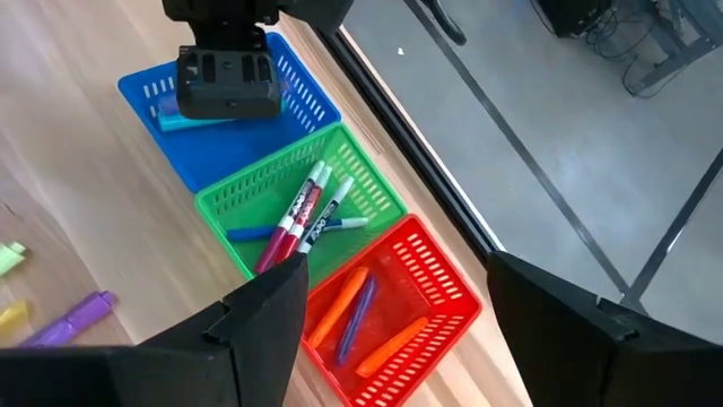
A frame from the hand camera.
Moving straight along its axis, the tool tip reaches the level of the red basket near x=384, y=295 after 21.5 centimetres.
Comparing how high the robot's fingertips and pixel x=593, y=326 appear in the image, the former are higher.
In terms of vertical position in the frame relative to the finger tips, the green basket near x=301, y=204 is further up.
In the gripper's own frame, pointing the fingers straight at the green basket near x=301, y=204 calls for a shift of 7.4 centimetres left and 6.5 centimetres down.
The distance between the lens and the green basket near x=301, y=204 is 34.7 centimetres.
